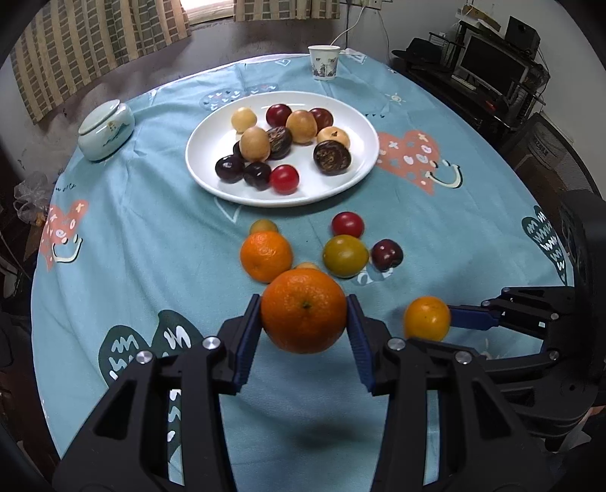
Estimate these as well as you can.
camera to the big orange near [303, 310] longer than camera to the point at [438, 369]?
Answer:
yes
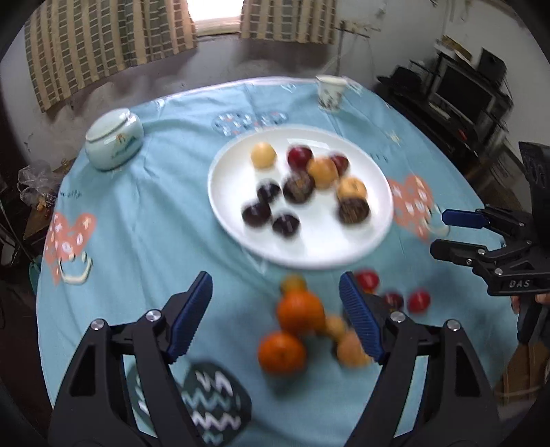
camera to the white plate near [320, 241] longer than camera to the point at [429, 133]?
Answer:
no
